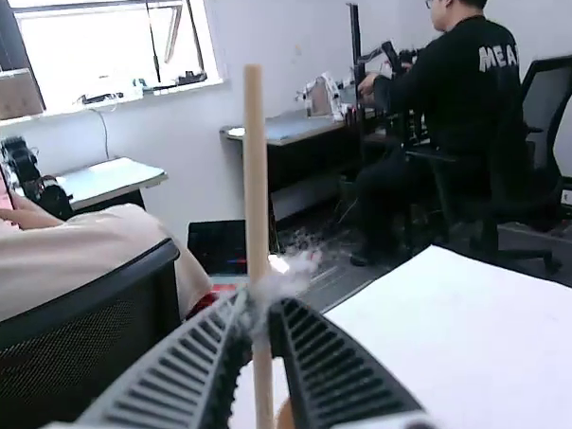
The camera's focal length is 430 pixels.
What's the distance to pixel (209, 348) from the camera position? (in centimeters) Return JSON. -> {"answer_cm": 10.3}
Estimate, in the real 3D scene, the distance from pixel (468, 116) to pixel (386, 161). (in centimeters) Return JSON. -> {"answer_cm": 40.1}
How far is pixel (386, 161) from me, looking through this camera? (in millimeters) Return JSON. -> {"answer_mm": 1810}
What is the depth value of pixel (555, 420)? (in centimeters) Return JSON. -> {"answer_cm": 40.0}
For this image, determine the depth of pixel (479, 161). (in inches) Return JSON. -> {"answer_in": 60.0}
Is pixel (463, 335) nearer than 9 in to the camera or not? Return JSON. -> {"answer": false}
